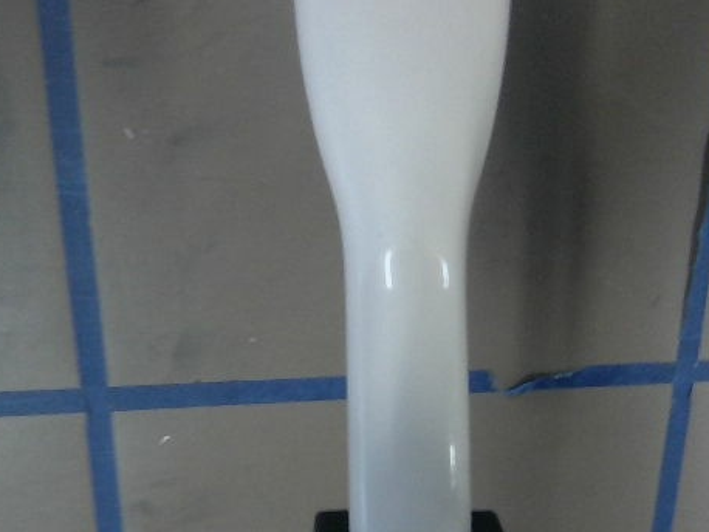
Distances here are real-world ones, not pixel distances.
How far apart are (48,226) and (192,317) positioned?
0.058 metres

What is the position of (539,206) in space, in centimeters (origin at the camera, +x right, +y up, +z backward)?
(6.9, 2.2, -27.1)

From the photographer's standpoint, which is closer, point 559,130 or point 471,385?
point 559,130

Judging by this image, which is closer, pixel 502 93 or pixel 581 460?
pixel 502 93

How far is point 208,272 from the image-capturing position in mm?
260

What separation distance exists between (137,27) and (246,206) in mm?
68

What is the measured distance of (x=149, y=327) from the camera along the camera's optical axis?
0.858 feet

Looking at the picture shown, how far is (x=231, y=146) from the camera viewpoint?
0.822ft

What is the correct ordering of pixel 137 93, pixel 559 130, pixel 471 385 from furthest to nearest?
1. pixel 471 385
2. pixel 559 130
3. pixel 137 93

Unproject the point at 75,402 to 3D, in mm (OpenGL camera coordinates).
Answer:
(-104, -51, -264)

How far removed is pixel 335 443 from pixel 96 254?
116mm

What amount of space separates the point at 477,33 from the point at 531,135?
125 mm

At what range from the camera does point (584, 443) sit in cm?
30.1

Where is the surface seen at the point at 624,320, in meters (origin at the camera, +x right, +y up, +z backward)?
(0.109, -0.022, -0.289)

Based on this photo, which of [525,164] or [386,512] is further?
[525,164]

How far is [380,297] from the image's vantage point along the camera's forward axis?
144 mm

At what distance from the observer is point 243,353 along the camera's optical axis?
26.9 centimetres

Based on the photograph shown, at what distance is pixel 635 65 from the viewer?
0.262m

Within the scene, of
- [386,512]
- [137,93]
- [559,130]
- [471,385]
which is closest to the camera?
[386,512]

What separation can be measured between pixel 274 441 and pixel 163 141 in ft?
0.397

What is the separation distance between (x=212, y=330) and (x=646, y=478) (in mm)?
198

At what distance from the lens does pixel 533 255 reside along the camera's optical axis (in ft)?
0.906

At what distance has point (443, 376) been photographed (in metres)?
0.142
